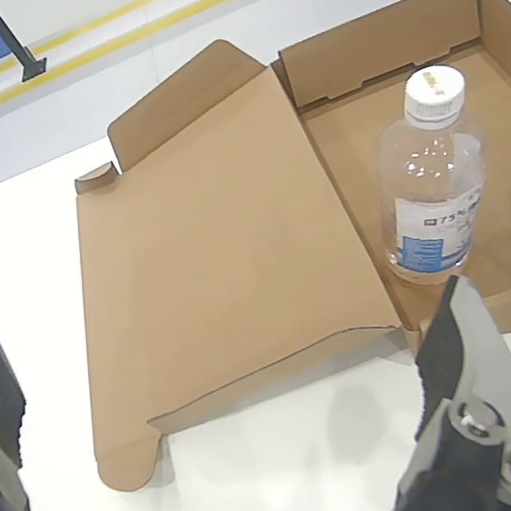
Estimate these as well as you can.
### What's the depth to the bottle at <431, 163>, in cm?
About 28.1 centimetres.

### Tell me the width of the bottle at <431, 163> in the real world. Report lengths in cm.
About 6.1 centimetres.

